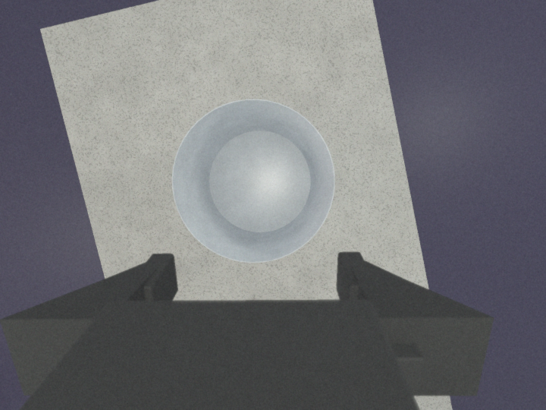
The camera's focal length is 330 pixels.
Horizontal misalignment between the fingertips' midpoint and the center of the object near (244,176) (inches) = 1.7
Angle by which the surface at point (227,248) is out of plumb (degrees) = 5
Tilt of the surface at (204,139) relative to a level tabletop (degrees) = 85
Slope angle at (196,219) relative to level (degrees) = 85
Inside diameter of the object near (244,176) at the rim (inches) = 8.2
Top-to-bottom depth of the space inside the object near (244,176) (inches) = 6.3
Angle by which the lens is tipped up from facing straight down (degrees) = 4
